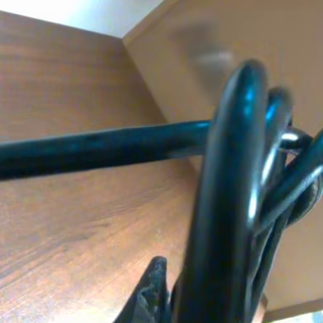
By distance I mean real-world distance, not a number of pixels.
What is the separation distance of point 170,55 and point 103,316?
64.2cm

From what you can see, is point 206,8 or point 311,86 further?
point 206,8

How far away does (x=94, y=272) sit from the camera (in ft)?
1.58

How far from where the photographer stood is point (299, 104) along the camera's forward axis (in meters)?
0.72

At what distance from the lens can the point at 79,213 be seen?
0.51 m

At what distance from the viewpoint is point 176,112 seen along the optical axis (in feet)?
2.87

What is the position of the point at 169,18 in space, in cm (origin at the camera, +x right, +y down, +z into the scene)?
(2.1, -37.1, 84.8)

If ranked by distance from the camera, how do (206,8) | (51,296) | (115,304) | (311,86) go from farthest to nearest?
1. (206,8)
2. (311,86)
3. (115,304)
4. (51,296)

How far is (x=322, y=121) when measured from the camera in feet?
2.31

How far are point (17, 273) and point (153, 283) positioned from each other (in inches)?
14.97

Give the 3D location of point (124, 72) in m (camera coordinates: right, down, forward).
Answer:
(-0.091, -0.222, 0.831)

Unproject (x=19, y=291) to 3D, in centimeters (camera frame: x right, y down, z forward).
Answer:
(-16.4, 15.1, 39.3)

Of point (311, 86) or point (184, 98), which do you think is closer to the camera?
point (311, 86)

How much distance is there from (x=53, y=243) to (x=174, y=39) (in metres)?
0.61

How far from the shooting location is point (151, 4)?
821 millimetres

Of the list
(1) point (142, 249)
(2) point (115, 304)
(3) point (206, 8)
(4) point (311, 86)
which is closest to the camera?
(2) point (115, 304)

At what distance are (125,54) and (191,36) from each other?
0.18m

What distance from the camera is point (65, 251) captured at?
462 millimetres

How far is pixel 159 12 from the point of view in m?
0.85

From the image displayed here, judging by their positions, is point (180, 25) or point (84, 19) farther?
point (180, 25)

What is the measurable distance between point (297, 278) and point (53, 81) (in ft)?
2.35

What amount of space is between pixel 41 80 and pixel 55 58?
3.29 inches

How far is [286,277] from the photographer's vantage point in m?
0.81
